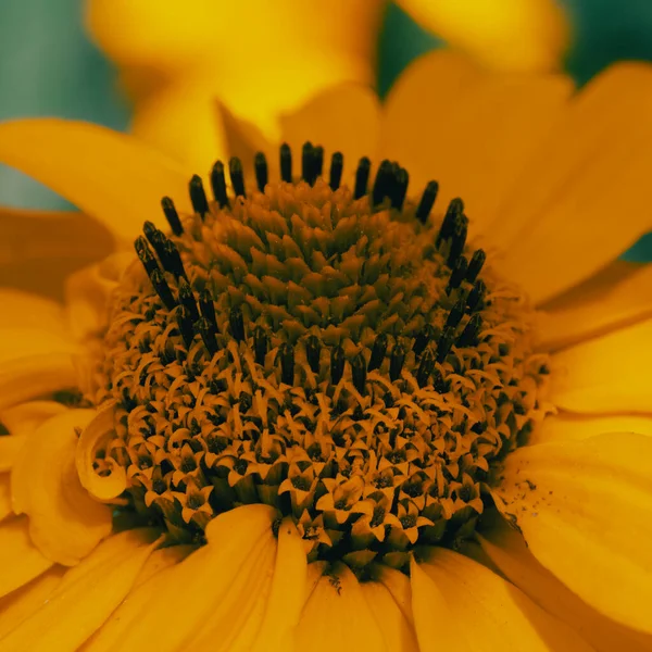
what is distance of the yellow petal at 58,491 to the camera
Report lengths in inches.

2.1

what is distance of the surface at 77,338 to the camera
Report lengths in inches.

2.4

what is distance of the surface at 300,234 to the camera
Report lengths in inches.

2.2

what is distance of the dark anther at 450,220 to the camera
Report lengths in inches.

2.4

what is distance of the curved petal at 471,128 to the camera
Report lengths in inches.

2.6

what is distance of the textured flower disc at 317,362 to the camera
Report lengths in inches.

2.1

